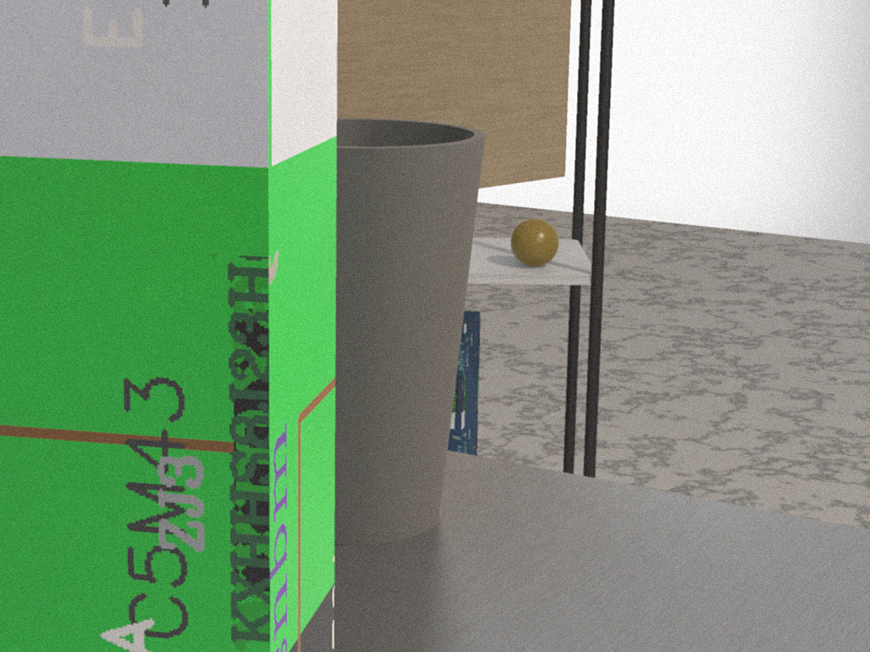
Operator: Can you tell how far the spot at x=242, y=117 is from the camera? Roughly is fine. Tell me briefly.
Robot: Close to 22 centimeters.
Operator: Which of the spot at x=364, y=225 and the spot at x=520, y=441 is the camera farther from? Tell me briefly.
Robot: The more distant is the spot at x=520, y=441.
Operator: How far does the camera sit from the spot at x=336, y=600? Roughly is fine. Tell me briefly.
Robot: Approximately 44 centimeters.
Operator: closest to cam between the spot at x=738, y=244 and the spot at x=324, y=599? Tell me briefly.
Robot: The spot at x=324, y=599 is closest.
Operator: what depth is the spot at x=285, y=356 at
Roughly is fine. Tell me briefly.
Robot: 23 centimeters from the camera.
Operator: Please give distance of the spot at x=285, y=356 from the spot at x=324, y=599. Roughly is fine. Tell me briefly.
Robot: approx 5 centimeters
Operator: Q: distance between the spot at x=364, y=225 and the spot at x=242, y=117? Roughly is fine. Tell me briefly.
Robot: Approximately 23 centimeters.
